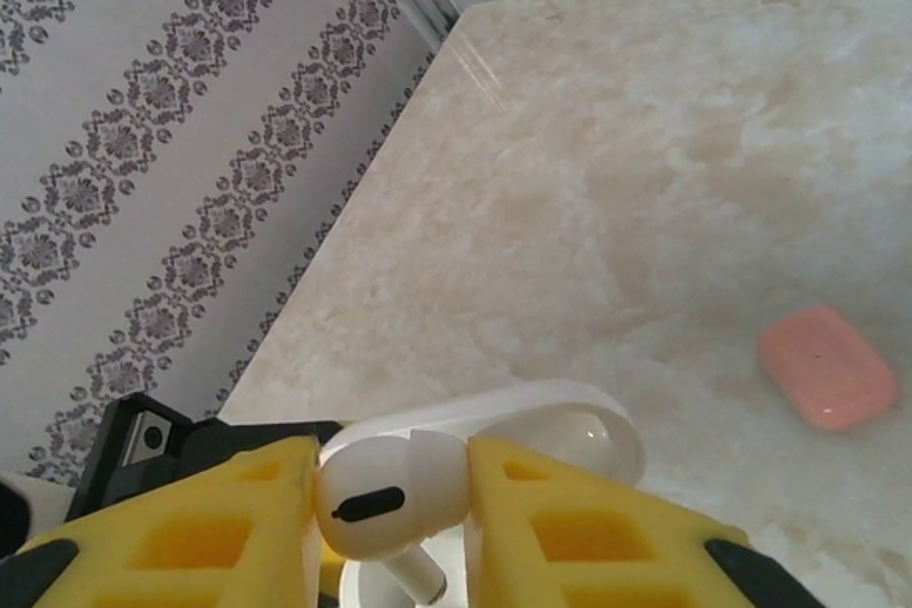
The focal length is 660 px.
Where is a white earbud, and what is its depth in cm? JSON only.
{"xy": [374, 492], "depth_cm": 8.5}
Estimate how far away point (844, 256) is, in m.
0.36
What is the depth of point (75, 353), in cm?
59.2
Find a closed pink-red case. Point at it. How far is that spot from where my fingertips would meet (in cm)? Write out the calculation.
Where the fingertips would meet: pixel (395, 471), depth ≈ 9.3 cm
Closed pink-red case: pixel (828, 366), depth ≈ 31.5 cm
Forward = object depth - fingertip depth = 31.5 - 9.3 = 22.2 cm
Right of the fingertips ≈ 21.2 cm
Down from the fingertips ≈ 3.4 cm
Distance = sqrt(forward^2 + right^2 + down^2) = sqrt(22.2^2 + 21.2^2 + 3.4^2) = 30.9 cm
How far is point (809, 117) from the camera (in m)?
0.42
